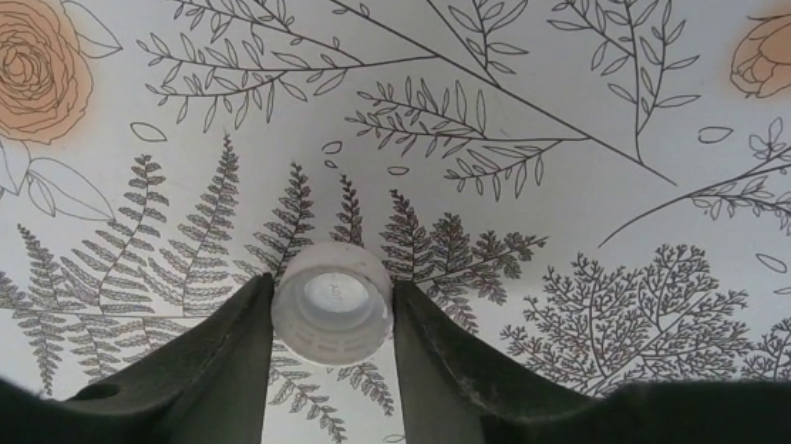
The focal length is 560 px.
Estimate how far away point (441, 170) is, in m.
0.136
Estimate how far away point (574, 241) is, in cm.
14.0
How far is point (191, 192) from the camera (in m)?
0.145
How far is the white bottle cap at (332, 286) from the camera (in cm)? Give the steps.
Real size ~ 3.1 cm
Edges: (332, 242), (332, 365)
Apparent size = 365 - 242 = 123 px
Distance from the camera = focal length * real size / apparent size = 560 * 3.1 / 123 = 14.1 cm
